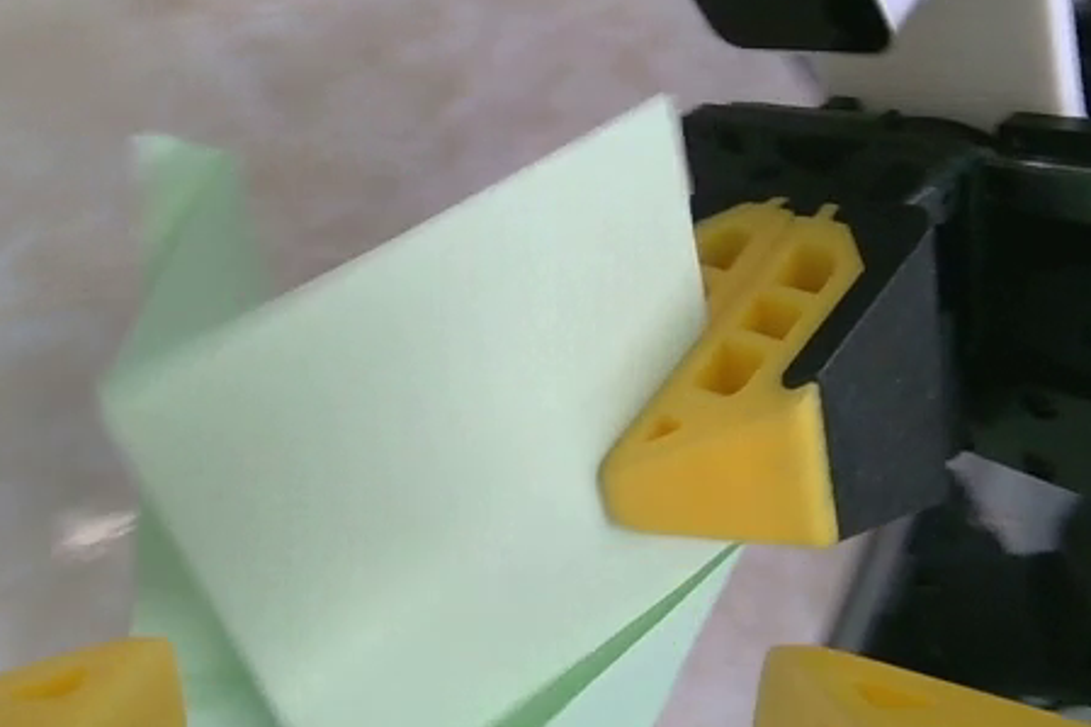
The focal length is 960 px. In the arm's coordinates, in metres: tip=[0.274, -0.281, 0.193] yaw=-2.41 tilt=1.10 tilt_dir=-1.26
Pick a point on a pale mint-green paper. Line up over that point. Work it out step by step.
Pale mint-green paper: at (426, 664)
Spot straight below the gripper: (283, 720)
Gap right in the image ≈ 0.021 m
Gap up in the image ≈ 0.009 m
Image right, in the arm's axes = (cos(yaw), sin(yaw)) = (cos(-2.41), sin(-2.41)) = (-0.744, -0.668)
Image up, in the arm's axes = (-sin(yaw), cos(yaw)) = (0.668, -0.744)
Move = gap right * image right + gap up * image up = 0.021 * (-0.744, -0.668) + 0.009 * (0.668, -0.744) = (-0.010, -0.021) m
Target = tip + move = (0.274, -0.281) + (-0.010, -0.021) = (0.264, -0.302) m
Distance to move = sqrt((-0.010)^2 + (-0.021)^2) = 0.023 m
Already lined up (within 0.02 m)? 0.023 >= 0.02, so no
